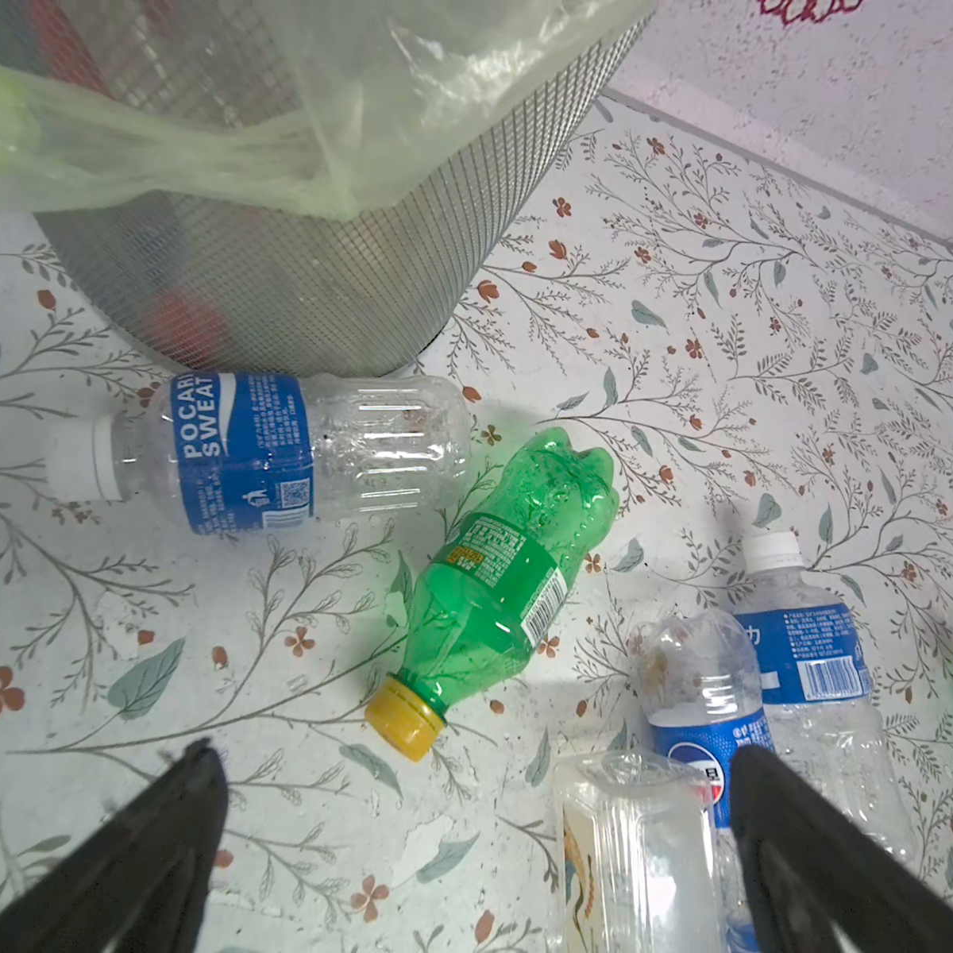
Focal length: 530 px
Query: sideways and vertical correction to aim the gripper at the blue-labelled bottle @ column 251, row 451? Measure in centimetres.
Result: Left by 9.0 cm, then up by 0.5 cm.
Query: How far is the blue-labelled bottle @ column 251, row 451 in front of your fingers, counting only the gripper's forward direction? Measure in centimetres.
Result: 11.9 cm.
